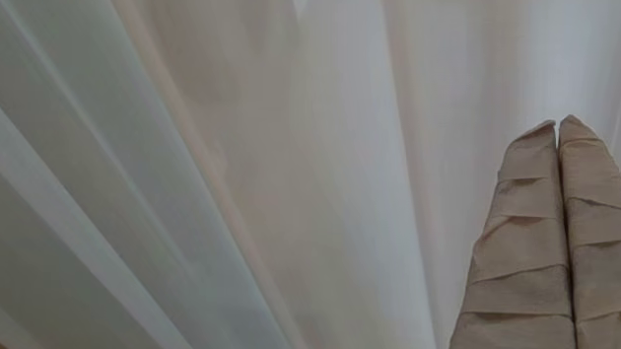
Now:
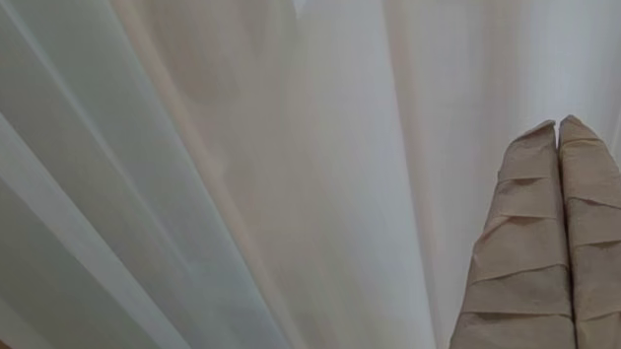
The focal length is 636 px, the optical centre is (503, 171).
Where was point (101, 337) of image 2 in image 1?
[100, 340]
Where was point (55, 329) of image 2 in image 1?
[55, 332]
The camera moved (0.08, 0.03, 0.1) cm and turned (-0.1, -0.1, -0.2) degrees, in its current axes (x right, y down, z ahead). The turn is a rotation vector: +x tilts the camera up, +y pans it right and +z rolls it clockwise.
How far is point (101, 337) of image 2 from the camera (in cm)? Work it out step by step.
In image 1: (100, 340)
Lens distortion: small
Corrected for the turn = (100, 340) rotated by (0.1, 0.1, 0.2) degrees = (101, 337)
Shift in x = 101 - 101 = 0 px, too small to triangulate
Estimated depth ~ 94.7 cm
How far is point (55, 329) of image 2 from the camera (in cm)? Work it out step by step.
In image 1: (55, 332)
Lens distortion: small
Corrected for the turn = (55, 332) rotated by (0.1, 0.1, 0.2) degrees = (56, 329)
Shift in x = 56 - 55 = 1 px, too small to triangulate
Estimated depth ~ 90.6 cm
